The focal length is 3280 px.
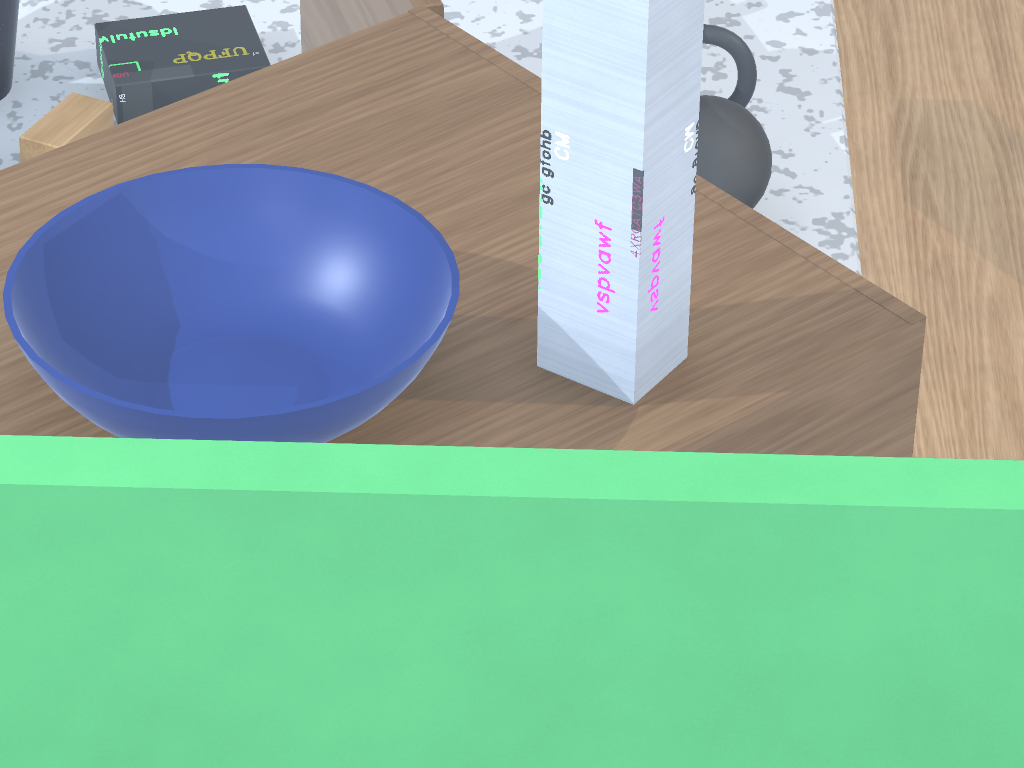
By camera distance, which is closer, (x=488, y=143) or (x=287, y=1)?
(x=488, y=143)

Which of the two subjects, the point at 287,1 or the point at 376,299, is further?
the point at 287,1

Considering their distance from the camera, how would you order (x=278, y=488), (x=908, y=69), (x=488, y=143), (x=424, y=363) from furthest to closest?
(x=908, y=69) → (x=488, y=143) → (x=424, y=363) → (x=278, y=488)

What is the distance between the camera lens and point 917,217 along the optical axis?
11.060 feet

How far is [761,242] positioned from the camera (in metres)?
1.322

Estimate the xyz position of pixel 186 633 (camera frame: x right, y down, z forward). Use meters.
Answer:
(-0.082, 0.063, 0.828)

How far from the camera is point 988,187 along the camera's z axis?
341.9cm

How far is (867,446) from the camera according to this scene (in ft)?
4.228

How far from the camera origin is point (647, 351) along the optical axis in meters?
1.224

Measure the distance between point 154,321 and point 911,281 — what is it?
2089 mm

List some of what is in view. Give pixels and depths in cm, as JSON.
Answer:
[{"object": "bowl", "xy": [232, 303], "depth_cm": 126.8}, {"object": "box", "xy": [174, 56], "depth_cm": 174.3}]

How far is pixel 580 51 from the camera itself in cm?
115.9

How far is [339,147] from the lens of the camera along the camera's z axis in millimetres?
1379

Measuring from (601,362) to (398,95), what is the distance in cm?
23.4

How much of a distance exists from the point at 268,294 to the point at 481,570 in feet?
1.545

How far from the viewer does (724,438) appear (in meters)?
1.224

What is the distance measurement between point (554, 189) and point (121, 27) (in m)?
0.623

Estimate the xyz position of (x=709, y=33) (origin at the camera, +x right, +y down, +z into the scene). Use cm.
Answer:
(10.1, -17.9, 167.5)
